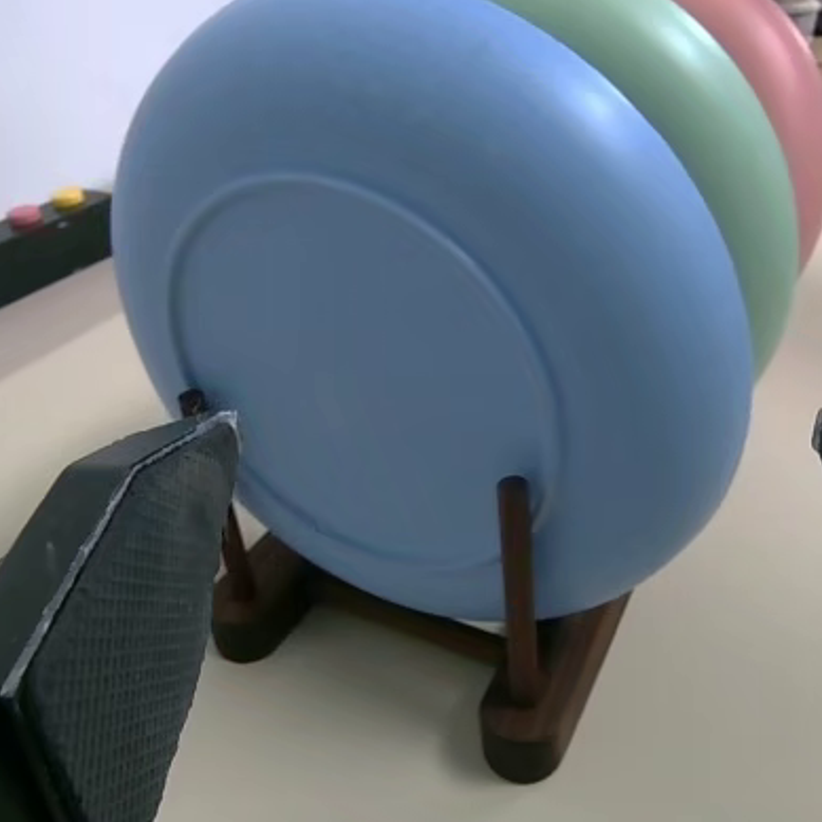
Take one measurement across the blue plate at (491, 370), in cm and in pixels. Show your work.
Physical span ~ 17.3 cm
Edges: (218, 14), (648, 576)
Span in pixels = sqrt((648 - 218)**2 + (576 - 14)**2) = 708 px
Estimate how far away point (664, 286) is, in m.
0.172
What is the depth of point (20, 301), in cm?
55.7
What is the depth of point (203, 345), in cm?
23.5
